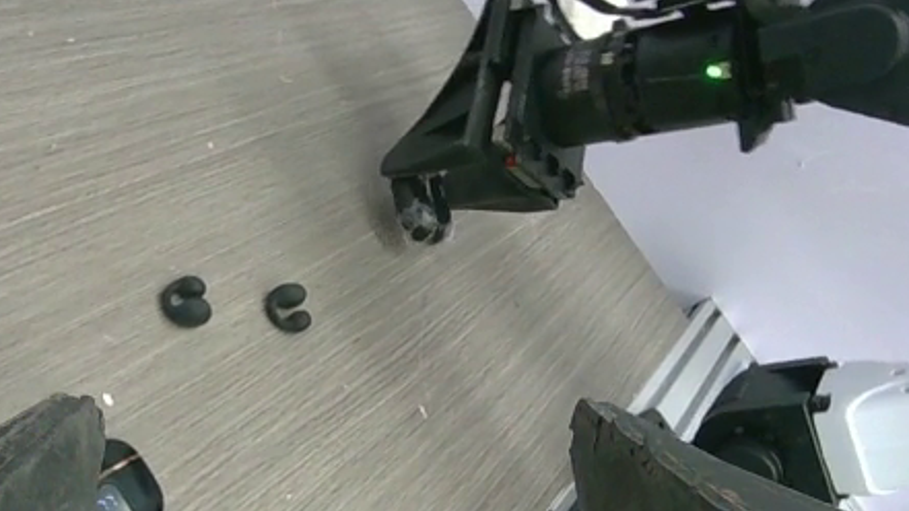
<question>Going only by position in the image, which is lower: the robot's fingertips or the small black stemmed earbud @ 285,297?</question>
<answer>The robot's fingertips.</answer>
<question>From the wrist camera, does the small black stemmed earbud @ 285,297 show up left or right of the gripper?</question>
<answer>Left.</answer>
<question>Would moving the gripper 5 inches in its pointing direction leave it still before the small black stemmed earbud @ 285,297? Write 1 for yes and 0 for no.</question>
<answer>1</answer>
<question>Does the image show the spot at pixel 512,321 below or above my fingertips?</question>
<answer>Above.</answer>
